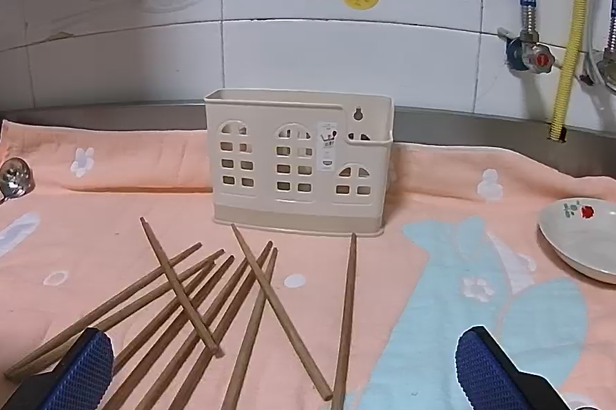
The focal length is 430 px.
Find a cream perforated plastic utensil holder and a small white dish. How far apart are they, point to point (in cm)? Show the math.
Cream perforated plastic utensil holder: at (299, 162), depth: about 42.8 cm
Small white dish: at (609, 243), depth: about 39.5 cm
Offset in the image plane: about 38.4 cm
Depth offset = 42.8 - 39.5 = 3.3 cm
Total distance = sqrt(offset in the image plane^2 + depth offset^2) = sqrt(38.4^2 + 3.3^2) = 38.5 cm
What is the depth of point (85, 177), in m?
0.569
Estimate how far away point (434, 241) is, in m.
0.445
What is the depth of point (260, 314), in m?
0.339
